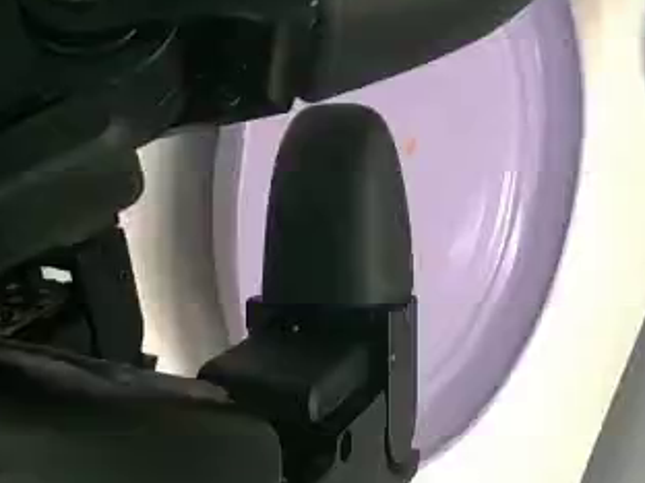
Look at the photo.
How far back from the lens is the surface at (203, 292)?
[a] 41.3 cm
[b] 22.4 cm
-> [b]
What's the camera's distance to the surface at (553, 21)?
[a] 8.1 cm
[b] 4.0 cm
[c] 32.5 cm
[d] 16.2 cm
-> [c]
What is the Euclidean distance between the surface at (199, 331) and the surface at (203, 292)? Measure in cm.
-> 1.1 cm
How far away does the surface at (207, 333) sit from the point where this was shot?
[a] 22.7 cm
[b] 36.7 cm
-> [a]
